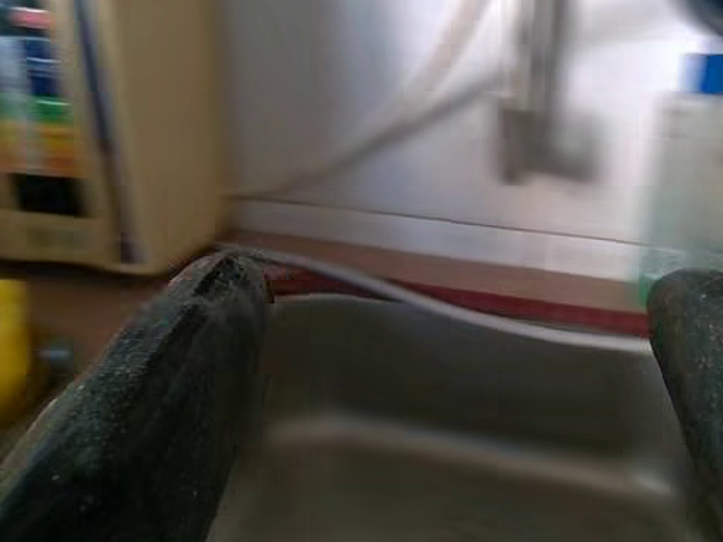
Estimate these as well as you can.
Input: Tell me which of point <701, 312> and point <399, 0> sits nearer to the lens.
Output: Point <701, 312>.
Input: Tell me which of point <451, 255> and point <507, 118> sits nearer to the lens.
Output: Point <507, 118>.
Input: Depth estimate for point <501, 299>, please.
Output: 50.0 centimeters.
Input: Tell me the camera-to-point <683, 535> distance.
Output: 43.8 centimeters.
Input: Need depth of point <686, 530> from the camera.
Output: 43.9 centimeters.
